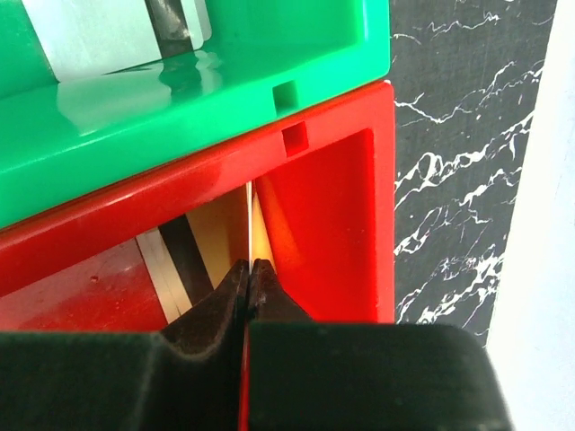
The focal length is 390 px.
- For this image, determine the depth of the spot at (254, 107). In metres, please. A rough figure will do. Answer in JSON.
- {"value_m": 0.08}
- Which one is closer up, the spot at (129, 62) or the spot at (429, 106)? Answer in JSON.
- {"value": "spot at (129, 62)"}
- Out of the spot at (58, 170) and the spot at (294, 406), which is closer in? Answer in JSON.
- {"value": "spot at (294, 406)"}
- Figure out the depth difference between the spot at (548, 251) and the closer spot at (333, 287)
In metres, please. A rough figure will do. Answer in JSON.
- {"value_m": 0.22}
